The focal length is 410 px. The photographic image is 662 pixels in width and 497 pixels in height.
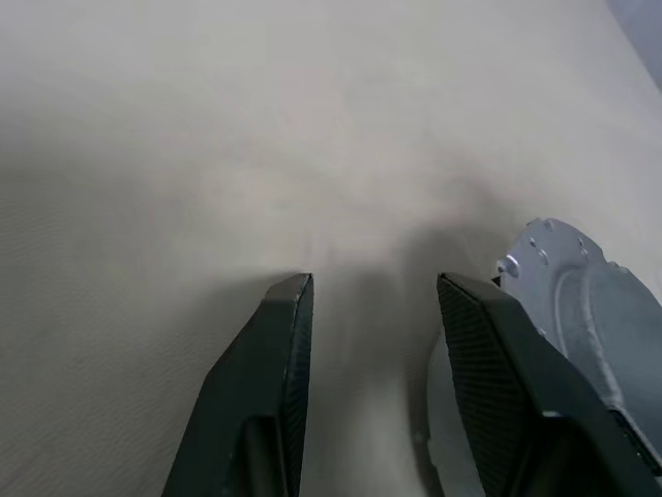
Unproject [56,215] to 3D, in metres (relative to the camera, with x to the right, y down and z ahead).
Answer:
(-0.059, -0.007, 0.087)

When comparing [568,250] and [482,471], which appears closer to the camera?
[482,471]

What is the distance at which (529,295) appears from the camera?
10.9cm

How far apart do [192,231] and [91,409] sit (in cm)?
4.4

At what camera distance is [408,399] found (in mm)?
105

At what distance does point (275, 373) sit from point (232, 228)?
5.1 cm

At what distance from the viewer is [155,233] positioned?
95 mm

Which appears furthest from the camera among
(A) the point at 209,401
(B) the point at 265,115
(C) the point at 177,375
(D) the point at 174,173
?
(B) the point at 265,115

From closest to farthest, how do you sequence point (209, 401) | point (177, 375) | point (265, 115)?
point (209, 401) < point (177, 375) < point (265, 115)

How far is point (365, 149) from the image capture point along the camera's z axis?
0.479 ft

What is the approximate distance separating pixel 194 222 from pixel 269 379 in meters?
0.053

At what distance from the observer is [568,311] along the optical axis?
11.0cm

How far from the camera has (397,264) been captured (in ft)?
0.419

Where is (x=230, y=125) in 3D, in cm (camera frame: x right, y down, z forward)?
(-3.0, -3.7, 12.0)

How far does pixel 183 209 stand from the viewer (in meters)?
0.101

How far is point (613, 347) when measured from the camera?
98mm

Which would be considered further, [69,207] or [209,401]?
[69,207]

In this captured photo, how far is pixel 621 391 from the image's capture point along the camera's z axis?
89mm

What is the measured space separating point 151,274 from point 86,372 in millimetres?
23

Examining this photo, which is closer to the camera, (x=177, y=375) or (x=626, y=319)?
(x=177, y=375)

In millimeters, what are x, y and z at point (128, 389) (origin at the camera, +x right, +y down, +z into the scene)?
(-39, 27, 79)

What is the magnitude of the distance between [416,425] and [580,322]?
5.0 cm

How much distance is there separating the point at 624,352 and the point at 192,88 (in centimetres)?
13.6
